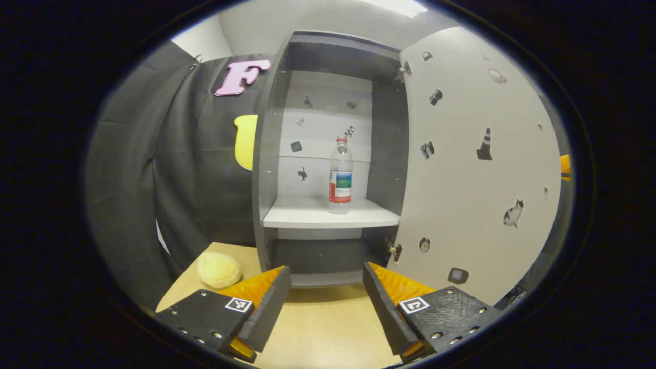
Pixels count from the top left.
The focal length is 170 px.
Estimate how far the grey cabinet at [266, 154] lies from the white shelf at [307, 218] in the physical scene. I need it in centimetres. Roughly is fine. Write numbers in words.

twenty-one centimetres

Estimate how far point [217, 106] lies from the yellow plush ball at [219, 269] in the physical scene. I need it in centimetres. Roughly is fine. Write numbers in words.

eighty-eight centimetres

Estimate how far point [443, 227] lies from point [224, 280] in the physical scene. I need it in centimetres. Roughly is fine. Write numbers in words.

sixty-nine centimetres

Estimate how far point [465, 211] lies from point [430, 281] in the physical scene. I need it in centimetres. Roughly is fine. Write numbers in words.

nineteen centimetres

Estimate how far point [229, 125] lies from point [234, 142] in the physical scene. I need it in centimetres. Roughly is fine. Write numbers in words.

eleven centimetres

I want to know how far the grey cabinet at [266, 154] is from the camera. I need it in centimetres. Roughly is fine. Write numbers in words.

thirty-eight centimetres

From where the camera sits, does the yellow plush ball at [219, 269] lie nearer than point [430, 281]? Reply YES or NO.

NO

